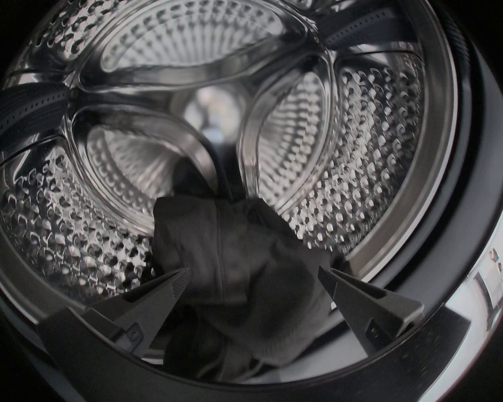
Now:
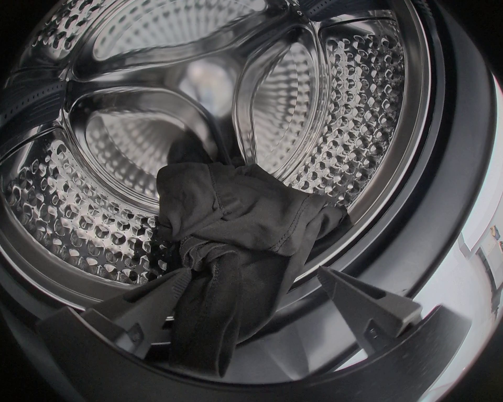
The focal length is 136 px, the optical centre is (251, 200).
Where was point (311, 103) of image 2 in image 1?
[319, 135]
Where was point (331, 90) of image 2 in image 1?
[340, 124]
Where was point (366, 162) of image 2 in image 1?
[371, 203]
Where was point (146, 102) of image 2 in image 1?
[149, 127]
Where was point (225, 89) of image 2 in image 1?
[233, 117]
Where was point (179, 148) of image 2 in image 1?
[179, 174]
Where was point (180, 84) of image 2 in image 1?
[185, 110]
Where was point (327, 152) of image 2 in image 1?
[331, 189]
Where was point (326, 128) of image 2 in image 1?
[331, 163]
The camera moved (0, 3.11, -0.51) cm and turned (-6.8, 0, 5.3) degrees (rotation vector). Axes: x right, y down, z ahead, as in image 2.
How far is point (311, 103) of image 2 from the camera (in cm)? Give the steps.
In image 1: (319, 135)
Lens distortion: too large to triangulate
Estimated depth ≈ 24.3 cm
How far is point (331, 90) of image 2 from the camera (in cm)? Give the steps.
In image 1: (340, 124)
Lens distortion: too large to triangulate
Estimated depth ≈ 20.2 cm
